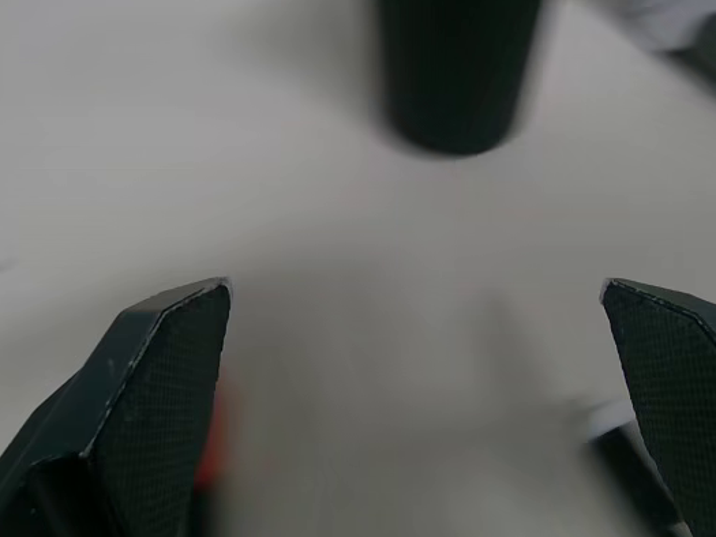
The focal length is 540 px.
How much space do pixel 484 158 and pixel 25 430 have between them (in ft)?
0.582

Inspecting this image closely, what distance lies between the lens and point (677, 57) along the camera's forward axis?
23.7cm

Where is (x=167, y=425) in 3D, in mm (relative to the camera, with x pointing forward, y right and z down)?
(72, -25, 21)

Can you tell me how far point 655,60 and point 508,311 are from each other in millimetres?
163

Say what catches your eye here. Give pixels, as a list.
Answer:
- red marker (210, 451)

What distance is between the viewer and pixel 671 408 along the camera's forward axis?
79mm

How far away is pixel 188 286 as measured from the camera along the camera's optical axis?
0.098 metres

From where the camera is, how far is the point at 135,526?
0.064 meters

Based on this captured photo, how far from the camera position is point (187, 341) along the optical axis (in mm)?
81

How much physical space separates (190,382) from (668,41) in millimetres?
264

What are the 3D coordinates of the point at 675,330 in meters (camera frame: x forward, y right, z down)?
(0.079, 0.047, 0.009)

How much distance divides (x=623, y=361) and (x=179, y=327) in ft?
0.251

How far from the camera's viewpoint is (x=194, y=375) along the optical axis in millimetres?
83

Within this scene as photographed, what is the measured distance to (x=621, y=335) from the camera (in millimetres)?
98

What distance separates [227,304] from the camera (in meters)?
0.103
